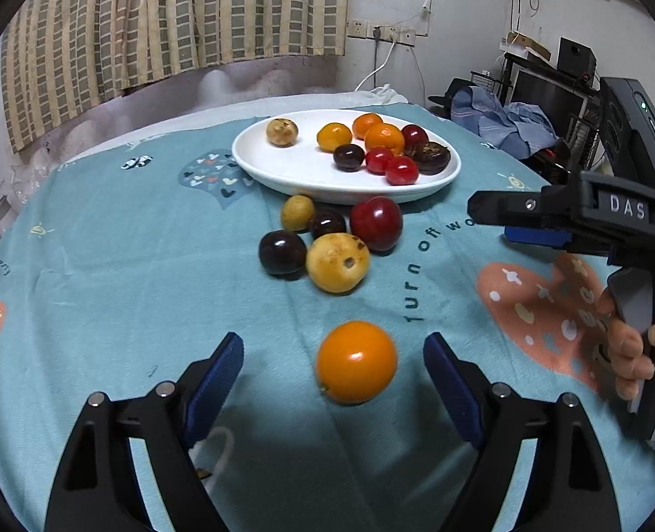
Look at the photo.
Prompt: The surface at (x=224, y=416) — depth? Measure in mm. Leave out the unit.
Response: 111

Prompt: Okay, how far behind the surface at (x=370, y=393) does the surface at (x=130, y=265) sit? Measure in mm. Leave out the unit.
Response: 69

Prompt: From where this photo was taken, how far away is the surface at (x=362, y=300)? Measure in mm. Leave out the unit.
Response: 164

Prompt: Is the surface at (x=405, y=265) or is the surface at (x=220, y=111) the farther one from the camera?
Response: surface at (x=220, y=111)

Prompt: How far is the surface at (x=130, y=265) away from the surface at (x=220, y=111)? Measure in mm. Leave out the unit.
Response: 449

